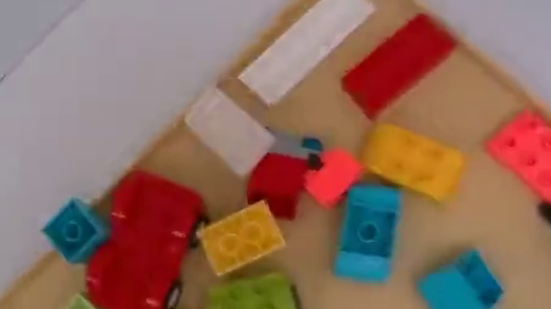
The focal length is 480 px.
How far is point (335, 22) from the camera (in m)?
0.320
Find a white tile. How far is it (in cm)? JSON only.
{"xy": [307, 41], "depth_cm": 32.3}
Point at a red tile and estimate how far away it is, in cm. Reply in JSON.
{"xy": [400, 65], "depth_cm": 29.7}
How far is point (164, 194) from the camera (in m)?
0.318
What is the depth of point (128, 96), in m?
0.355
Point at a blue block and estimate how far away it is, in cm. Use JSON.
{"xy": [369, 231], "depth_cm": 29.4}
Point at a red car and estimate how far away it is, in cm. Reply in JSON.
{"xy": [145, 245], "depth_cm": 31.4}
